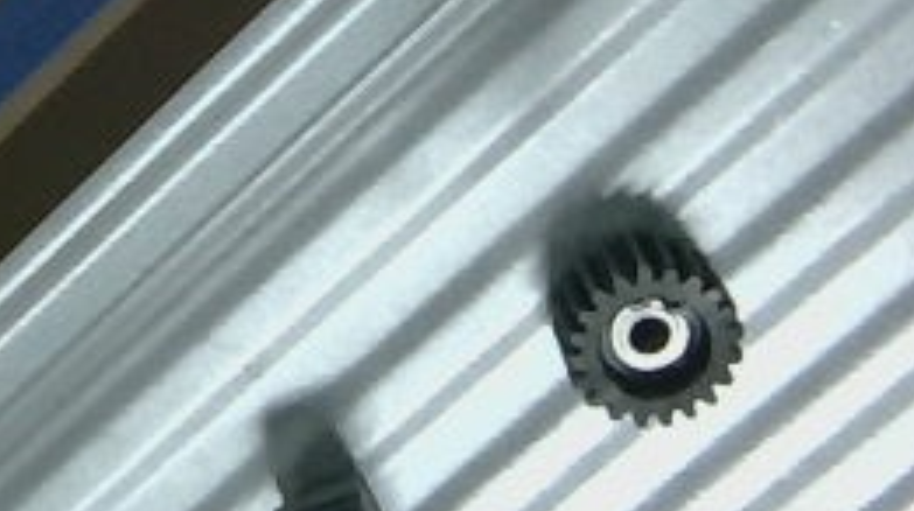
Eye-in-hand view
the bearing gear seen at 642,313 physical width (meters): 0.020
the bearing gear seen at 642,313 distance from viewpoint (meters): 0.197
